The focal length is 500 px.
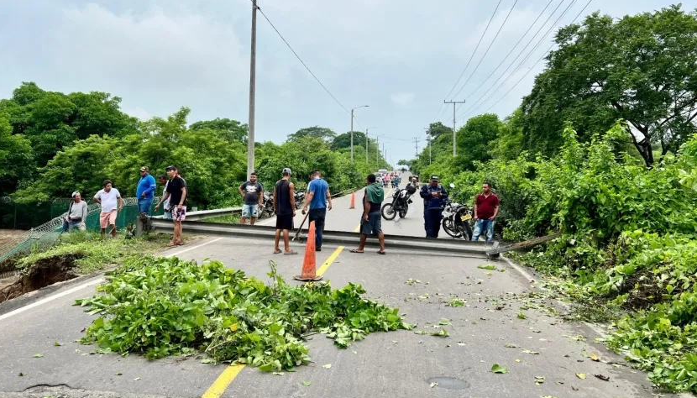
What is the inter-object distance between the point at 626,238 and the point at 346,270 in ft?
15.5

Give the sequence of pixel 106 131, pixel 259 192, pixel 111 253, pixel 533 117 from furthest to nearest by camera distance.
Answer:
pixel 106 131 > pixel 533 117 > pixel 259 192 > pixel 111 253

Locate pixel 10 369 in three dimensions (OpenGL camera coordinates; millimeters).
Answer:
(-2942, -1487, -4385)

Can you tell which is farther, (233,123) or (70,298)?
(233,123)

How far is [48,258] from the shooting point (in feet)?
34.3

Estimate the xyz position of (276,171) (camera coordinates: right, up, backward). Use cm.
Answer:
(-435, 165, -3054)

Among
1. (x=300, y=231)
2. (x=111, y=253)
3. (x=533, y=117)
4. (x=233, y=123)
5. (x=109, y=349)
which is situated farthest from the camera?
(x=233, y=123)

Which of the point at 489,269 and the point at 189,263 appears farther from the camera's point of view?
the point at 489,269

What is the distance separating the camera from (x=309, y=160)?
3687 cm

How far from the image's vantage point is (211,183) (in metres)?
24.3

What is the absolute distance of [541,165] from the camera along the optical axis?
572 inches

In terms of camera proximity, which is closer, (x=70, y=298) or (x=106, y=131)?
(x=70, y=298)

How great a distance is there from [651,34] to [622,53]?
1.90 m

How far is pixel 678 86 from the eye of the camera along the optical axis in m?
28.5

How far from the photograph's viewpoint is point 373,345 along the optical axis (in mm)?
5250

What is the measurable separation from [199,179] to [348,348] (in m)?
18.9

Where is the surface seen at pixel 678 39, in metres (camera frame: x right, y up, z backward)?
(19.10, 9.22, -29.27)

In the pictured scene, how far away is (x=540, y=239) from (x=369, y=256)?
3.69 meters

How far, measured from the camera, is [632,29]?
3114 centimetres

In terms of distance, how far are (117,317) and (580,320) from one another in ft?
18.1

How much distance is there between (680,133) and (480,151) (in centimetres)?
1977

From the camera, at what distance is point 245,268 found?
923cm

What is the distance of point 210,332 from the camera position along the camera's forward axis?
4.91m
